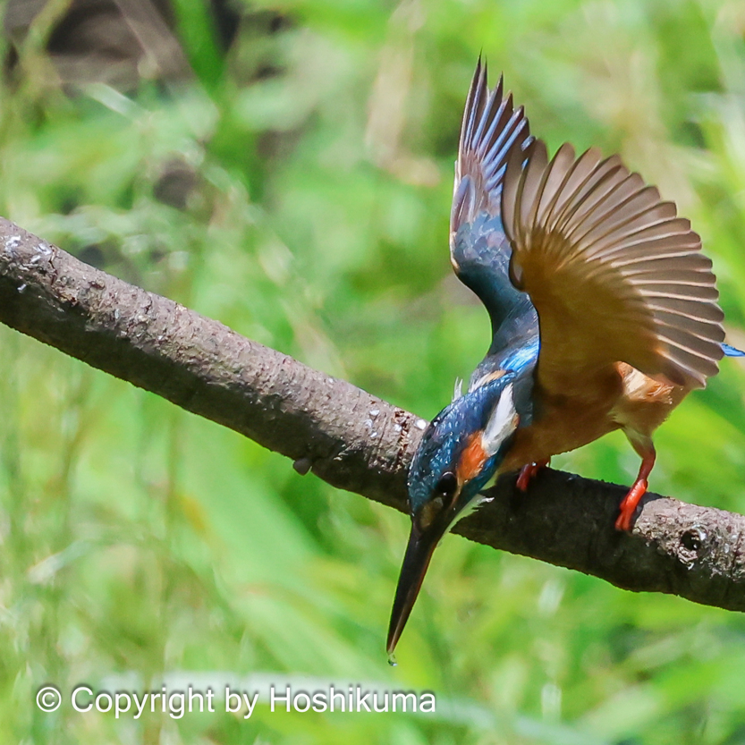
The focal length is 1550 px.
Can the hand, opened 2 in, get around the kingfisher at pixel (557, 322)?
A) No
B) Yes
A
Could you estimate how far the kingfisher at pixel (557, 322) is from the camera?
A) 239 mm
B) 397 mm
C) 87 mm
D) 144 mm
B
